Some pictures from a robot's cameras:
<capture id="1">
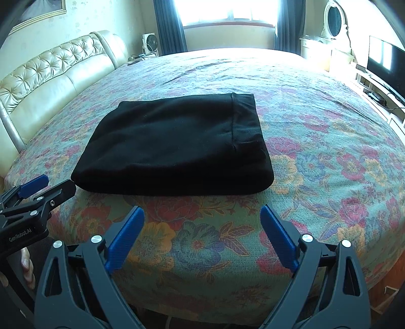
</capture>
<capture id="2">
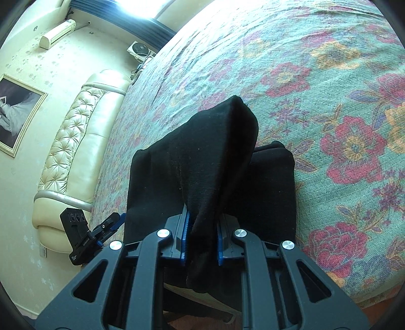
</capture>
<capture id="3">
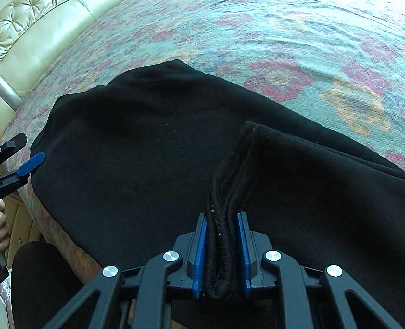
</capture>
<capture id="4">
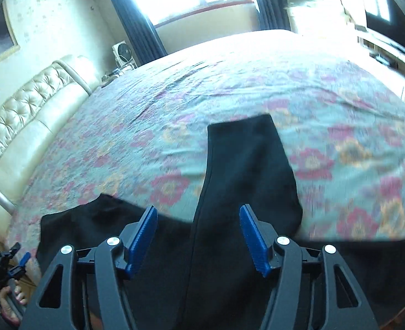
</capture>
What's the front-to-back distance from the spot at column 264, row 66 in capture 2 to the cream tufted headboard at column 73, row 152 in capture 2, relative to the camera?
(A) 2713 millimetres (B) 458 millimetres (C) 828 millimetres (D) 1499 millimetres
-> (C)
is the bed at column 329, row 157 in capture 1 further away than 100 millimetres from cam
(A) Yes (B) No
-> (A)
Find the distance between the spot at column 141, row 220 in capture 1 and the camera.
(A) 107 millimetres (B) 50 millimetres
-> (A)
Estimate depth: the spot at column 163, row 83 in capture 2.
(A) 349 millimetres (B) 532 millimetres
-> (B)
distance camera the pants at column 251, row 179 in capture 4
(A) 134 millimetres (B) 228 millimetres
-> (B)
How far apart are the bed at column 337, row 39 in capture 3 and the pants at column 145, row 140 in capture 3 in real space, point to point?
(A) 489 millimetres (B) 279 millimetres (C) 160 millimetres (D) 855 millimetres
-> (B)
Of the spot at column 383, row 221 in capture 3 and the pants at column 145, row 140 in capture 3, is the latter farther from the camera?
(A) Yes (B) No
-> (A)
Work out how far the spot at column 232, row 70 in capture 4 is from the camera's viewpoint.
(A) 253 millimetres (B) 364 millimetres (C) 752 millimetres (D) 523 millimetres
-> (D)
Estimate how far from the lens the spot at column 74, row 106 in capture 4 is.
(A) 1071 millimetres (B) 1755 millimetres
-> (A)
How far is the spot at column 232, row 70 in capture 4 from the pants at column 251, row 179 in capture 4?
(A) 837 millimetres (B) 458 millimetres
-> (B)
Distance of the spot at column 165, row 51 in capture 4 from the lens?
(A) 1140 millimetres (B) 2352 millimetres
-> (B)
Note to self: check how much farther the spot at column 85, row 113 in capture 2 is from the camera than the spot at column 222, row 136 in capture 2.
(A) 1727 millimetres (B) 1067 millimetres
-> (B)
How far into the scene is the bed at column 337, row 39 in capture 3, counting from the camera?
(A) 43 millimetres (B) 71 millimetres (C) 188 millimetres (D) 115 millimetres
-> (C)
